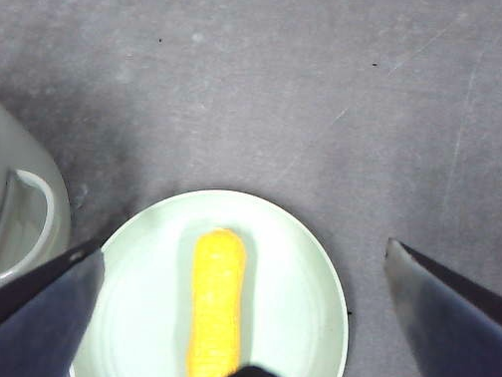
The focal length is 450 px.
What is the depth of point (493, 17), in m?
0.47
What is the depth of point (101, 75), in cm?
46.2
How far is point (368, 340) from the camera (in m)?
0.34
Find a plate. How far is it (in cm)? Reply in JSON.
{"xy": [129, 361], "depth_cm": 33.2}
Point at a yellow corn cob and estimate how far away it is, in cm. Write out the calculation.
Location: (220, 253)
Opposite edges: (192, 315), (239, 318)
Size in pixels = √((239 − 192)² + (318 − 315)²) = 47 px
Real size ≈ 3.3 cm
Distance from the camera = focal length × real size / size in pixels = 450 × 3.3 / 47 = 31.6 cm
